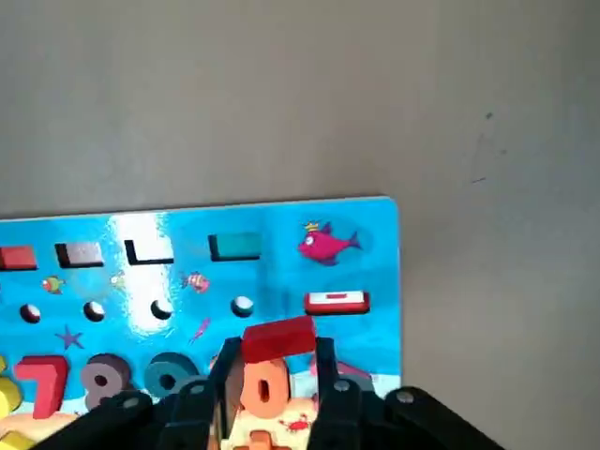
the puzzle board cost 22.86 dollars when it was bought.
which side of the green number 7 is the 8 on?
the 7 is actually red, not green, and the 8 is just to the right of it.

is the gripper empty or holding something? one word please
holding

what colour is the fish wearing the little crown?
bright pink

I want to know how far the point at x=421, y=37 is from the camera. Give it in mm. Answer in a sentence.
Its depth is about 153 millimetres.

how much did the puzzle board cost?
it cost 22.86 dollars.

The point at x=260, y=286 — depth in mm? Tell me briefly.
About 184 millimetres.

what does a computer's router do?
passes data between networks

From the camera's point of view, is the toy board at x=282, y=244 more than 92 millimetres away? Reply YES or NO.
YES

